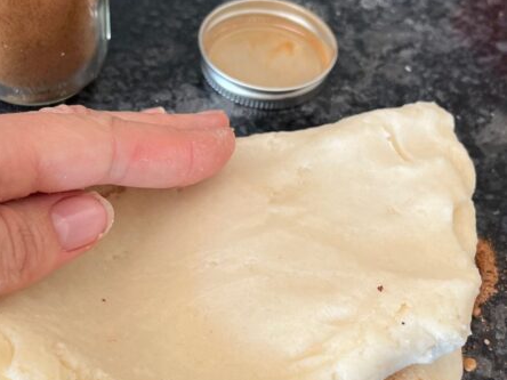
closer to camera (the silver metal jar lid vs the folded dough near (x=235, y=294)) ... folded dough
the silver metal jar lid near (x=266, y=51) ↔ the folded dough near (x=235, y=294) distance (inches) ... 7.5
